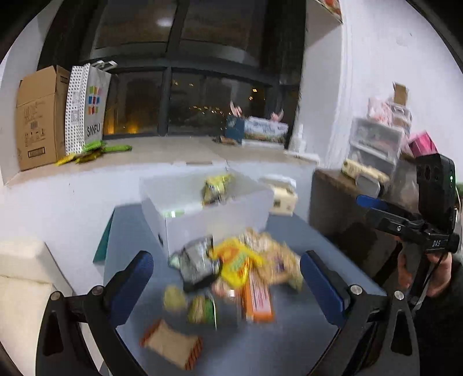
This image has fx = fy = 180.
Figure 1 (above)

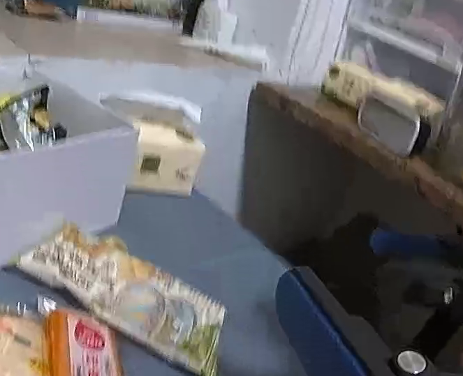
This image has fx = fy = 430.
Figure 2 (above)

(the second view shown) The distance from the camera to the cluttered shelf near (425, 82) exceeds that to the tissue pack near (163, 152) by 0.349m.
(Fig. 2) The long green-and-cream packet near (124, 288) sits 0.328m from the camera.
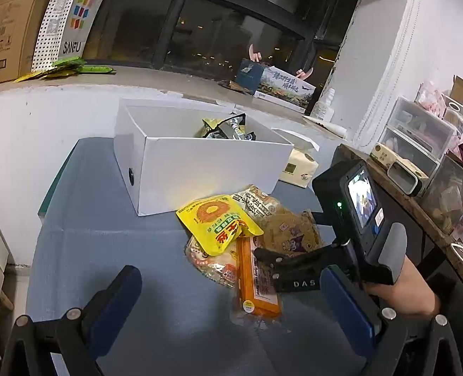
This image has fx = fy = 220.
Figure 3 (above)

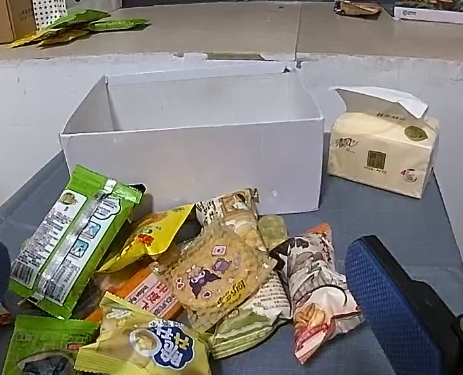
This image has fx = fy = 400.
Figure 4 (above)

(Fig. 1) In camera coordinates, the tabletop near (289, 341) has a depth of 0.208m.
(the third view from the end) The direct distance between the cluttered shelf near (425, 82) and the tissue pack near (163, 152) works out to 0.658m.
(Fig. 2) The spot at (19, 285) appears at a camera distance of 0.330m.
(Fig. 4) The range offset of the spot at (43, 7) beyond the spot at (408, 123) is 0.397m.
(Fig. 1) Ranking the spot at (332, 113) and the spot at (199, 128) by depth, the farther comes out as the spot at (199, 128).
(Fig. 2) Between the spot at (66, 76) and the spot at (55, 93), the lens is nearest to the spot at (55, 93).
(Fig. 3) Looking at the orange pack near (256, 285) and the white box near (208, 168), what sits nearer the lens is the orange pack.
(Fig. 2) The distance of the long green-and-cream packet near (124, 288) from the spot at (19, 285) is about 0.095m.
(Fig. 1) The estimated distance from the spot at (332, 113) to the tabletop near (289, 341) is 0.931m.
